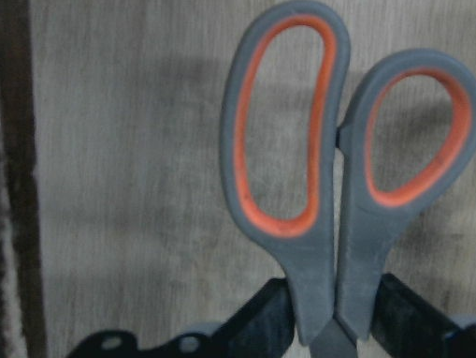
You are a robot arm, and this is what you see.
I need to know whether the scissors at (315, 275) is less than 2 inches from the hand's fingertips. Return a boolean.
True
